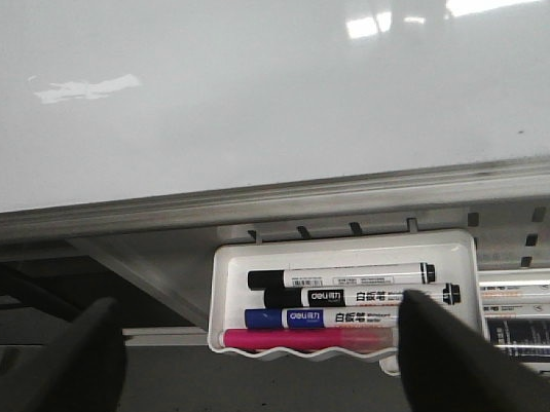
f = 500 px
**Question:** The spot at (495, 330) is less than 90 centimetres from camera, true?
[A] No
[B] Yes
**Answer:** B

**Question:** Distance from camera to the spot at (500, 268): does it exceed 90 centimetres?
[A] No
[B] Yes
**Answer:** A

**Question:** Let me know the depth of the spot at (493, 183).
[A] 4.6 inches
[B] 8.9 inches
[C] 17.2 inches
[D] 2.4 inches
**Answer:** B

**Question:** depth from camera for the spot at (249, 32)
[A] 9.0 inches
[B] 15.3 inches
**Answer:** A

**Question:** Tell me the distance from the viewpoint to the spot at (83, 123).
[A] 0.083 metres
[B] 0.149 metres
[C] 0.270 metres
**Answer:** C

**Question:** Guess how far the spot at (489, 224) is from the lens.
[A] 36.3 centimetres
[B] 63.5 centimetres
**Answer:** A

